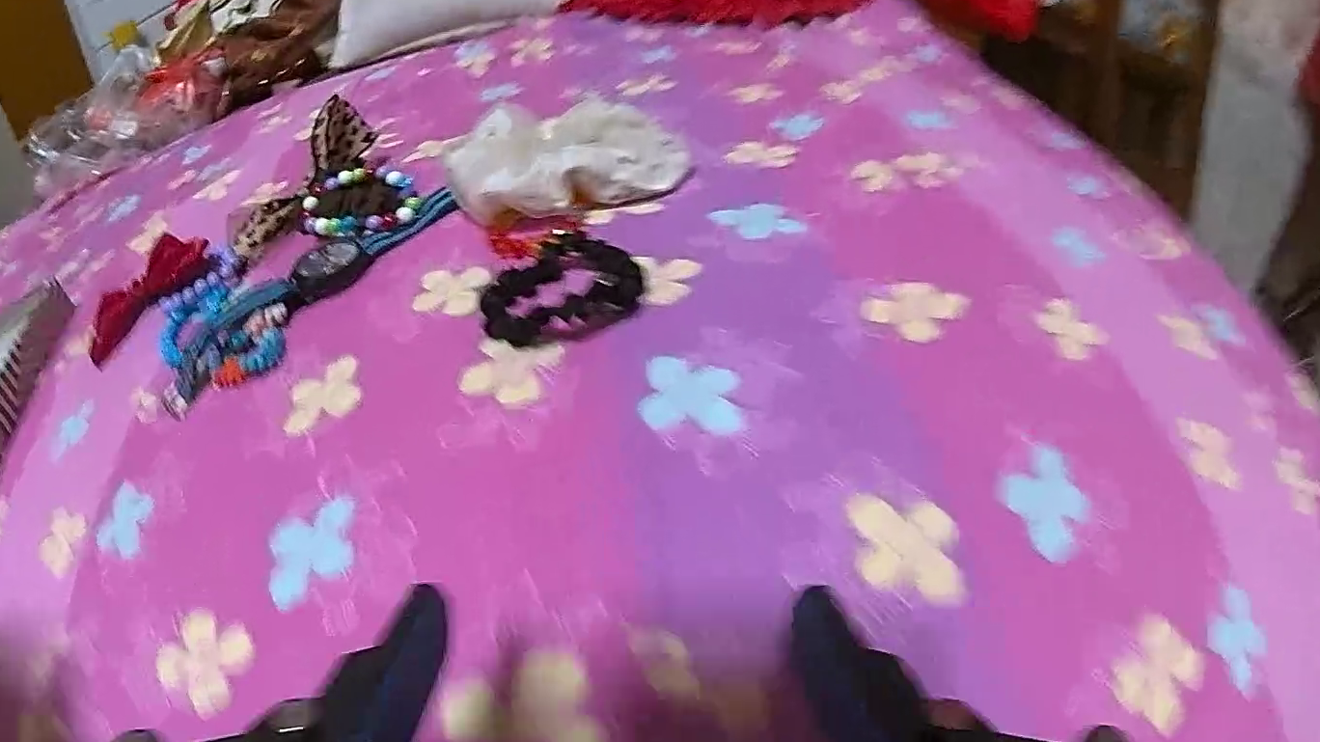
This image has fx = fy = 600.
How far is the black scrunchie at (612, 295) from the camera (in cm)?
25.3
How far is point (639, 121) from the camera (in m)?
0.305
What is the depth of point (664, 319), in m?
0.240
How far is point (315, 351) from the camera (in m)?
0.253
